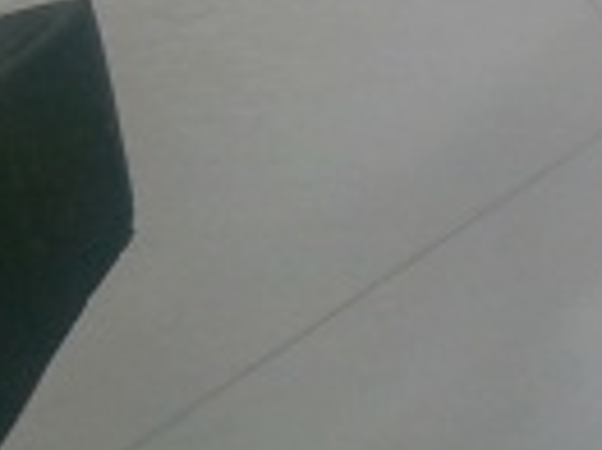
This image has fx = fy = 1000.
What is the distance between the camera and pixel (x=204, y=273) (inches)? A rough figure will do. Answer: Approximately 8 inches
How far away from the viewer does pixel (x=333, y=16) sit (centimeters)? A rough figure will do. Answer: Approximately 22 centimeters
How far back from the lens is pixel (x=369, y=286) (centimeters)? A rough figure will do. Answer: Approximately 20 centimeters
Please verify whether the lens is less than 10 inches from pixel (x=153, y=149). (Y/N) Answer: Y
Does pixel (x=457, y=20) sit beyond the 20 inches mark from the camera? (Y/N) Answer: N
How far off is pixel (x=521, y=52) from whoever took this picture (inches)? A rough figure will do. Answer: Approximately 9 inches
